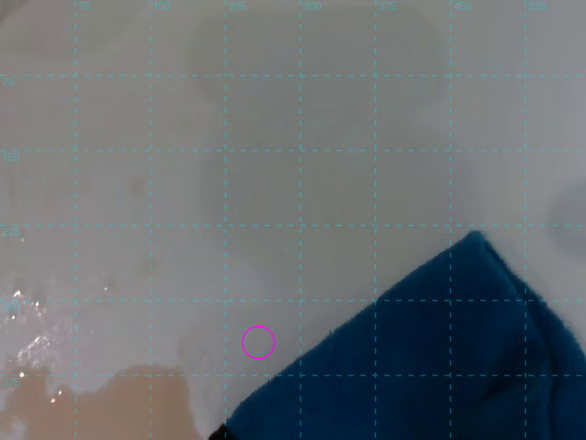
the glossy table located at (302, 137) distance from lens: 25.0 centimetres
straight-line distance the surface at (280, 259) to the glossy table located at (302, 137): 5.6 centimetres
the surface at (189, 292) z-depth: 24.4 centimetres
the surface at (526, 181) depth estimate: 23.6 centimetres
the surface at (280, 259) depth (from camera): 24.2 centimetres
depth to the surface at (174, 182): 25.3 centimetres
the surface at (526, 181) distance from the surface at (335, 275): 9.0 centimetres
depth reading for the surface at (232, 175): 25.1 centimetres
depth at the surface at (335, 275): 23.9 centimetres
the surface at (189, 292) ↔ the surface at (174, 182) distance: 5.1 centimetres
